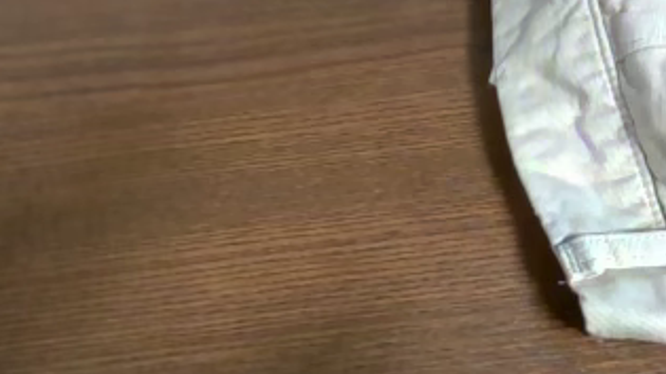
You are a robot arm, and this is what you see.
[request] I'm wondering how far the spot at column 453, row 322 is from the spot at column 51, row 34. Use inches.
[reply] 7.5
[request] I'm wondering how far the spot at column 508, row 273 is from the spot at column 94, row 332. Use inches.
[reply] 4.9
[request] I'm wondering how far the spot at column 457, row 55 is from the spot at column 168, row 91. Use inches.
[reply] 4.2
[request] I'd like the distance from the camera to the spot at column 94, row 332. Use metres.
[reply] 0.205
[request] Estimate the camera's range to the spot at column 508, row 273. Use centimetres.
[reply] 20.4
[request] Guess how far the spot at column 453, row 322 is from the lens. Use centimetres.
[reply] 19.7
